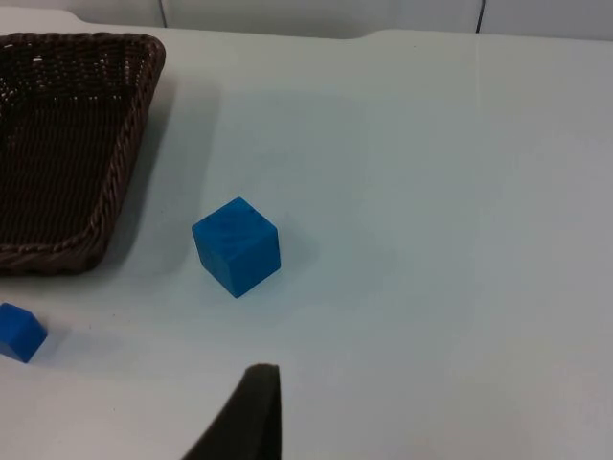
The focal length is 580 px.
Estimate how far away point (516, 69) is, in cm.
66.0
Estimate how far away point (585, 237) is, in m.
0.501
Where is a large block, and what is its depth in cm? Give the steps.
Location: (236, 245)
Edges: (214, 212), (263, 279)
Apparent size = √((263 − 214)² + (279 − 212)²) = 83 px
Physical size ≈ 6.7 cm
Distance = focal length × physical size ÷ apparent size = 580 × 6.7 ÷ 83 = 46.8 cm
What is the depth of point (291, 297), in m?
0.466
